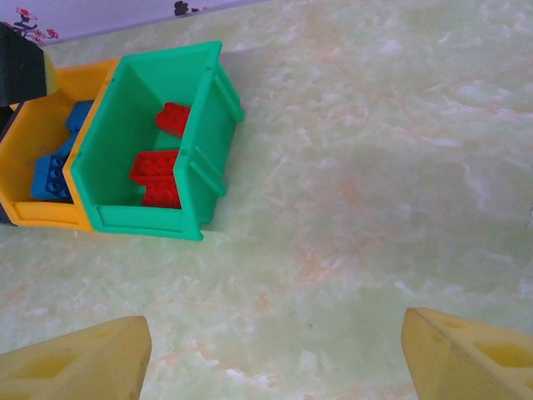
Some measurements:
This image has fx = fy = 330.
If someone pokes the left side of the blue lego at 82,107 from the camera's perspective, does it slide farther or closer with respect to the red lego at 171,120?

Closer

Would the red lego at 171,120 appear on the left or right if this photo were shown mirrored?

Right

